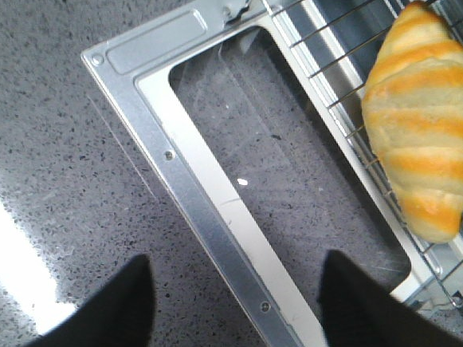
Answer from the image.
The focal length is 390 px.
Q1. As viewed from the wrist camera, by how much is the bread above or below the gripper's line?
A1. up: 0.029 meters

Q2. Along the approach direction, how far must the gripper still advance to reach the bread?
A2. approximately 0.123 meters

Q3. By how much, and which way, is the bread off to the side of the gripper?
A3. right: 0.106 meters

